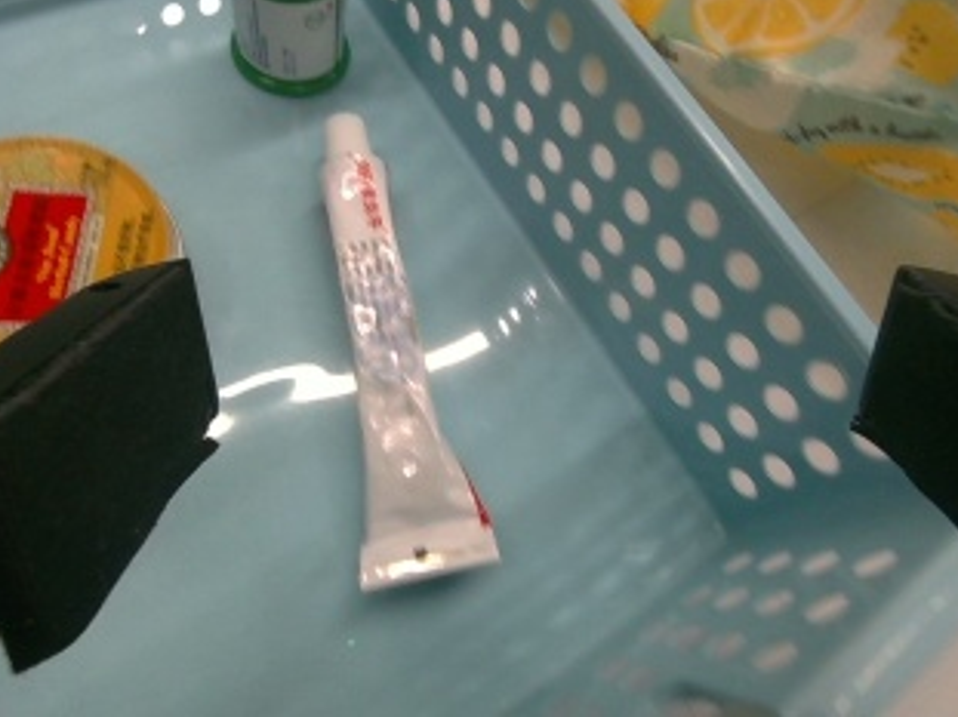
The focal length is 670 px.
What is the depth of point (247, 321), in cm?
19.3
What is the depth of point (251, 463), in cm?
17.9
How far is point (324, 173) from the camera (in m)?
0.196
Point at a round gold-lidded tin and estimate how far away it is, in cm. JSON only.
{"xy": [4, 241], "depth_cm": 16.5}
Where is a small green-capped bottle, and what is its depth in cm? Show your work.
Location: (291, 29)
Endpoints: (232, 36), (343, 36)
Apparent size = 343 − 232 = 111 px
Actual size ≈ 3.5 cm
Depth = focal length × actual size ÷ apparent size = 670 × 3.5 ÷ 111 = 21.1 cm
